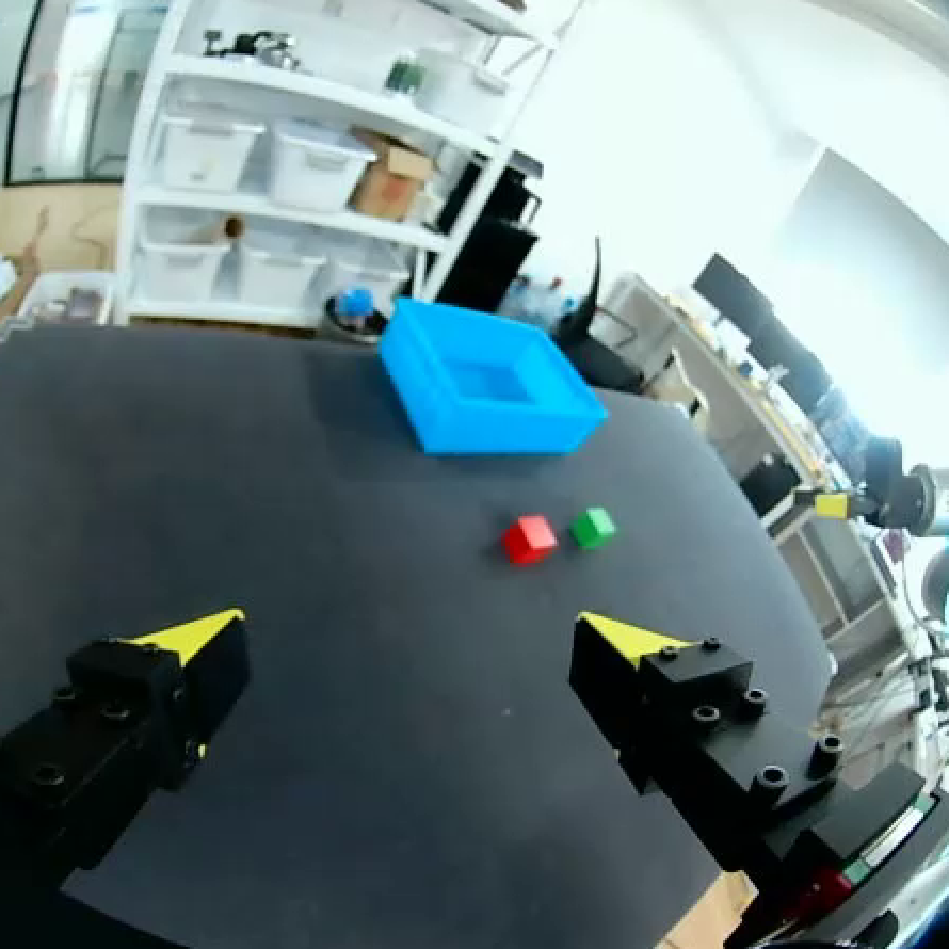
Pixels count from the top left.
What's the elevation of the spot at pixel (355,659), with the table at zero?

It's 0.0 inches up.

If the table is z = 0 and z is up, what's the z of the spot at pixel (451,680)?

Its height is 0.0 inches.

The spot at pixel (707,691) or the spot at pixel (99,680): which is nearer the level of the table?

It's the spot at pixel (99,680).

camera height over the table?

It's 10.8 inches up.

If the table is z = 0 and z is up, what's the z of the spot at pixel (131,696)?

Its height is 7.5 inches.

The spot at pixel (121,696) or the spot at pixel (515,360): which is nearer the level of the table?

The spot at pixel (515,360) is lower.

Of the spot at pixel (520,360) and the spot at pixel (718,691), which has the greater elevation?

The spot at pixel (718,691) is higher.

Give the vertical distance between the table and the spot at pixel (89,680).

Its height is 7.3 inches.

